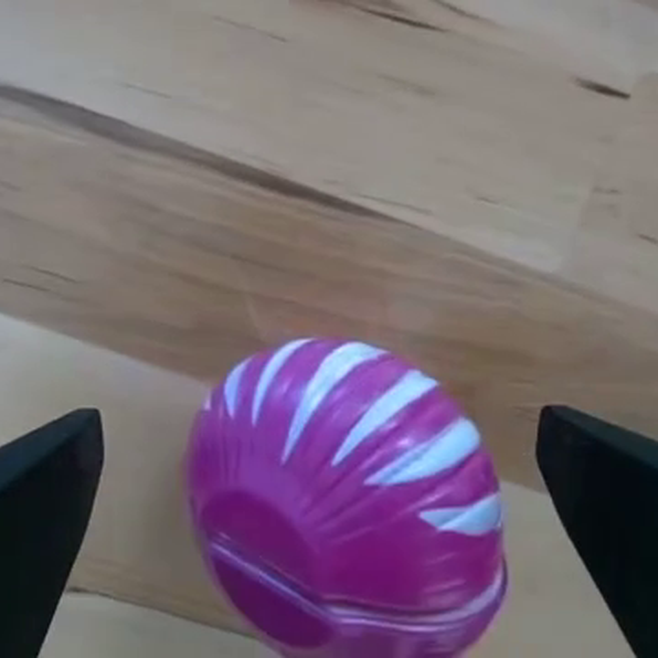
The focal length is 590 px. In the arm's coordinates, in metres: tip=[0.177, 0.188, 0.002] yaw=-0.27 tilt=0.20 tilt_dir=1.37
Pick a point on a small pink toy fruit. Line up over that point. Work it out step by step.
Small pink toy fruit: at (346, 510)
Where the gripper would land: (327, 434)
Gap right in the image ≈ 0.000 m
Gap up in the image ≈ 0.000 m
Image right, in the arm's axes = (cos(yaw), sin(yaw)) = (cos(-0.27), sin(-0.27)) = (0.964, -0.267)
Image up, in the arm's axes = (-sin(yaw), cos(yaw)) = (0.267, 0.964)
Move = gap right × image right + gap up × image up = 0.000 × (0.964, -0.267) + 0.000 × (0.267, 0.964) = (0.000, 0.000) m
Goal = tip + move = (0.177, 0.188) + (0.000, 0.000) = (0.177, 0.188) m
Length of the move = √(0.000² + 0.000²) = 0.000 m
Lined up before the move (within 0.02 m)? 0.000 < 0.02, so yes
